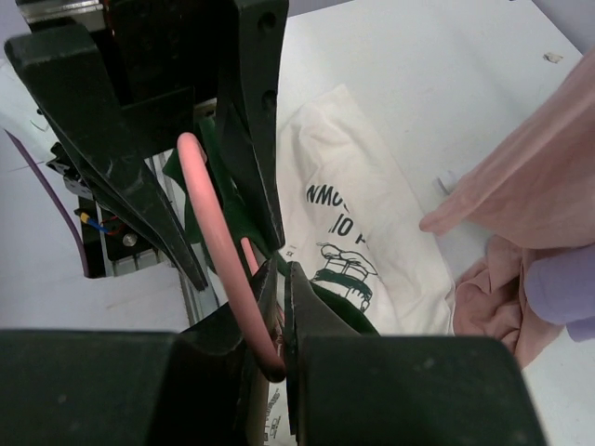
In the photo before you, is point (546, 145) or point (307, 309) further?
point (546, 145)

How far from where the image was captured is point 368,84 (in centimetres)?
61.5

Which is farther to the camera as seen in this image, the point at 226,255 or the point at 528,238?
the point at 528,238

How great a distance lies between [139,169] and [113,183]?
1.1 cm

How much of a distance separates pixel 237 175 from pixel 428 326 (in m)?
0.356

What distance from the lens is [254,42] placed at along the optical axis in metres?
0.136

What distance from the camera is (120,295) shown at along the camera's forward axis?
0.482 meters

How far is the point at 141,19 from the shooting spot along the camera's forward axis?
12.1cm

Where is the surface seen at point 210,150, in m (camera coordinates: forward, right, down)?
(0.201, -0.048, -0.043)

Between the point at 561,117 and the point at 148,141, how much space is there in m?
0.250

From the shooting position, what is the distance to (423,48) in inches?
25.37

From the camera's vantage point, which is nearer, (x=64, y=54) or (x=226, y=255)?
(x=226, y=255)

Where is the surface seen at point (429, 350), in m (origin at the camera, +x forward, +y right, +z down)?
(0.034, 0.012, 0.011)

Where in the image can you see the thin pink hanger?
[209, 223]

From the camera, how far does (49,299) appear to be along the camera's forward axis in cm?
48.5

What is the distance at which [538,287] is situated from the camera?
1.106 ft

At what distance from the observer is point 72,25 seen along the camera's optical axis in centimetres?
10.7

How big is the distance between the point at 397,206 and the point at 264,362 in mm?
464
